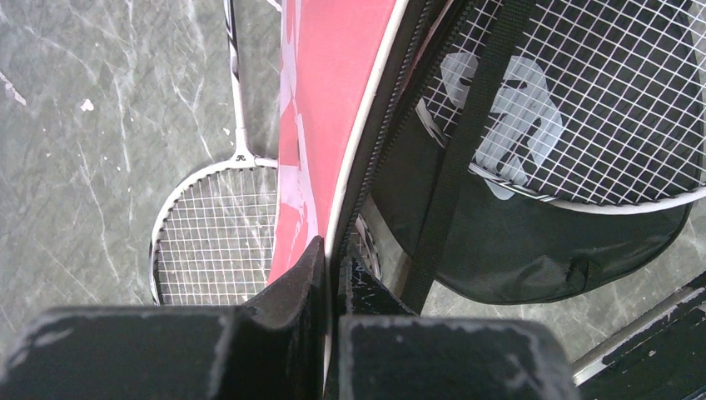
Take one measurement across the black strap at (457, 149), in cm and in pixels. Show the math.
Real span ≈ 1.9 cm
Edge pixels: (447, 145), (472, 155)
Apparent span = sqrt((472 - 447)^2 + (155 - 145)^2) = 27 px
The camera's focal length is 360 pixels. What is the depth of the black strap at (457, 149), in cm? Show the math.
Depth = focal length * real span / apparent span = 360 * 1.9 / 27 = 25.3 cm
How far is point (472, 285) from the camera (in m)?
0.259
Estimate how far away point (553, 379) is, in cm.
3.1
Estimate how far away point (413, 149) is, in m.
0.261
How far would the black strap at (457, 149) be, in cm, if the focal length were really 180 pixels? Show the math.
Depth = focal length * real span / apparent span = 180 * 1.9 / 27 = 12.7 cm
